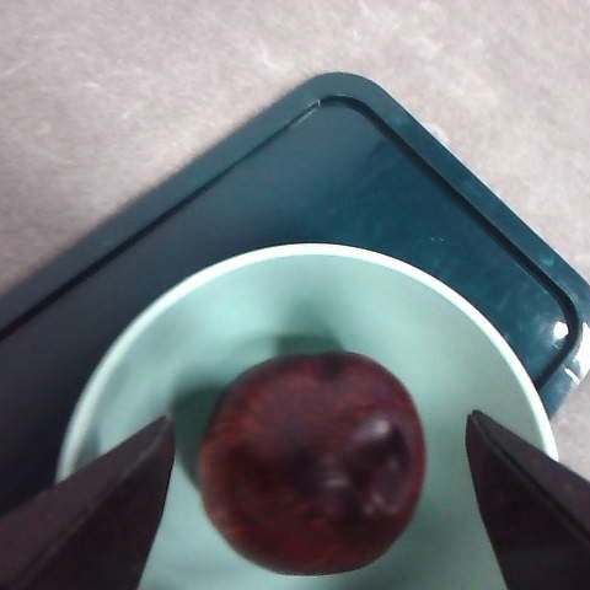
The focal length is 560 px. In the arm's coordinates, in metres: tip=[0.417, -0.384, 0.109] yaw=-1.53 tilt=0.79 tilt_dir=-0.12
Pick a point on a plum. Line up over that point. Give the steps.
Plum: pixel (315, 461)
Spot straight below the gripper: (318, 439)
Gap right in the image ≈ -0.001 m
Gap up in the image ≈ -0.005 m
Image right, in the arm's axes = (cos(yaw), sin(yaw)) = (cos(-1.53), sin(-1.53)) = (0.041, -0.999)
Image up, in the arm's axes = (-sin(yaw), cos(yaw)) = (0.999, 0.041)
Move = gap right × image right + gap up × image up = -0.001 × (0.041, -0.999) + (-0.005) × (0.999, 0.041) = (-0.005, 0.001) m
Goal = tip + move = (0.417, -0.384) + (-0.005, 0.001) = (0.412, -0.383) m
Length of the move = √((-0.005)² + 0.001²) = 0.005 m
Lined up already (within 0.02 m)? 0.005 < 0.02, so yes
